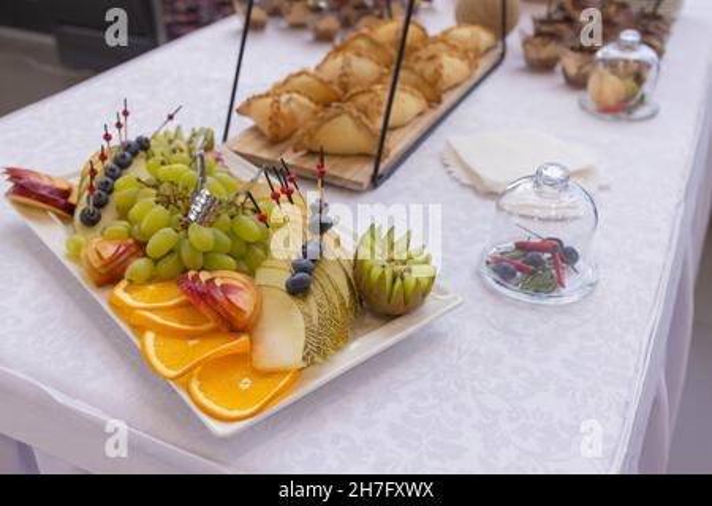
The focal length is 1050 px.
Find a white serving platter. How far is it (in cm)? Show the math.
Location: (309, 377)
Endpoints: (15, 209), (397, 342)
Size in pixels = sqrt((397 - 15)^2 + (342 - 209)^2) = 404 px
Real size ≈ 30.2 cm
Distance from the camera = focal length * real size / size in pixels = 1050 * 30.2 / 404 = 78.5 cm
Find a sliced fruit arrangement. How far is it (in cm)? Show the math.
Location: (222, 266)
Endpoints: (7, 171), (399, 313)
Size in pixels = sqrt((399 - 7)^2 + (313 - 171)^2) = 417 px
Real size ≈ 31.5 cm
Distance from the camera = focal length * real size / size in pixels = 1050 * 31.5 / 417 = 79.3 cm
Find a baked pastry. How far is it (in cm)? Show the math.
Location: (339, 132)
Endpoints: (296, 136), (378, 132)
Size in pixels = sqrt((378 - 296)^2 + (136 - 132)^2) = 82 px
Real size ≈ 8.2 cm
Distance from the camera = focal length * real size / size in pixels = 1050 * 8.2 / 82 = 105.0 cm
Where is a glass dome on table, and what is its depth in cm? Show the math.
Location: (543, 239)
Endpoints: (532, 301), (554, 163)
Size in pixels = sqrt((554 - 532)^2 + (301 - 163)^2) = 140 px
Real size ≈ 11.8 cm
Distance from the camera = focal length * real size / size in pixels = 1050 * 11.8 / 140 = 88.5 cm
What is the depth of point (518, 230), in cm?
90.7
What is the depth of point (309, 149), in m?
1.06
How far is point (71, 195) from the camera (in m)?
0.92
